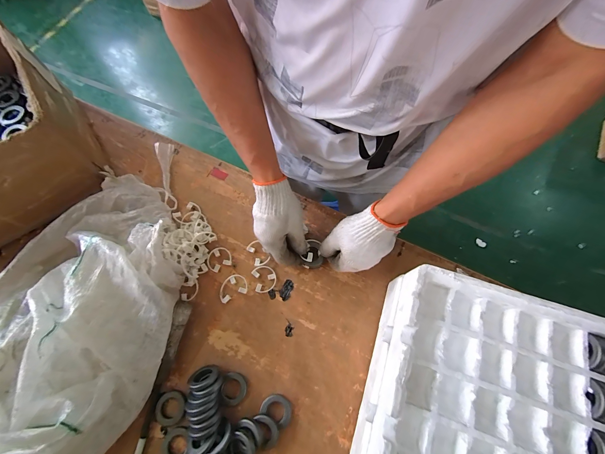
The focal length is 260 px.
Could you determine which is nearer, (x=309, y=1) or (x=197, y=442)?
(x=309, y=1)

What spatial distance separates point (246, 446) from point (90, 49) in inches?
98.45

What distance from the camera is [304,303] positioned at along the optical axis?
0.448 m

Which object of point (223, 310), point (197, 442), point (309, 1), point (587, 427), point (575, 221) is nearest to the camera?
point (309, 1)

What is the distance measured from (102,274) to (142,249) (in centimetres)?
5.9

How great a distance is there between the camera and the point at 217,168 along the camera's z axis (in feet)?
1.801

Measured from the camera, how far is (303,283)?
0.458 m

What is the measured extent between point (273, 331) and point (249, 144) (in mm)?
295

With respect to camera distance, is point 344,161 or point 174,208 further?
point 174,208

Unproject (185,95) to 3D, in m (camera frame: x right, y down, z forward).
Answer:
(-0.729, -0.823, 1.637)

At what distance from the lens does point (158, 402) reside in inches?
15.40

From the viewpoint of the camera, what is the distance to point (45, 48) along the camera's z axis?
1.820m

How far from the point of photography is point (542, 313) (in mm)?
326

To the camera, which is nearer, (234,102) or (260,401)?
(234,102)

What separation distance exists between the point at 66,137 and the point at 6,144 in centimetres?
7.4

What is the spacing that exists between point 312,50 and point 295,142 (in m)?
0.170

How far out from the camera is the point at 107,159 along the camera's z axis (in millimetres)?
544

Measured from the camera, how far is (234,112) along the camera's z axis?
1.113 ft

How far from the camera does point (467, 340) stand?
34.6 cm

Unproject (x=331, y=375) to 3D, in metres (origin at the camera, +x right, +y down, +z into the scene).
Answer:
(0.046, 0.232, 0.409)

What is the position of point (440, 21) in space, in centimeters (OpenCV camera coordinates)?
(10.1, -15.0, 19.1)

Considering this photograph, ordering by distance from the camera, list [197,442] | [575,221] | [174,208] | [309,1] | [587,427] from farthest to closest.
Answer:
[575,221] > [174,208] > [197,442] > [587,427] > [309,1]

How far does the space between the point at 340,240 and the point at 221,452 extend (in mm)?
332
